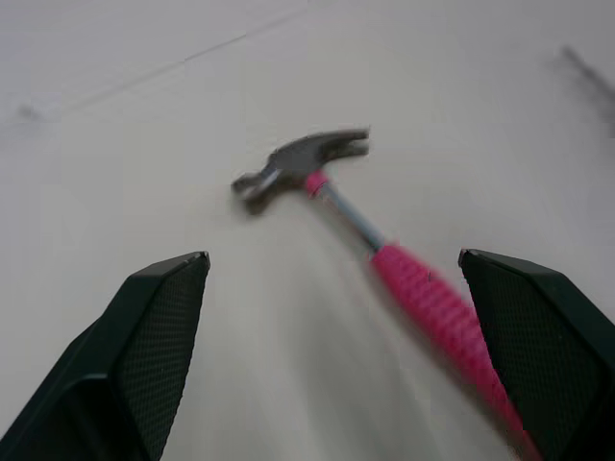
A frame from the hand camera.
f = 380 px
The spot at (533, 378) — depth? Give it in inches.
2.8
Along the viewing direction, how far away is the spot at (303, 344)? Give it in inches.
6.0
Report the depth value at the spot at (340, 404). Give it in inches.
5.5
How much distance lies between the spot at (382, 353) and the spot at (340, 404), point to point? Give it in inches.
1.0
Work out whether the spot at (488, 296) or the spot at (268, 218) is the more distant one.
spot at (268, 218)
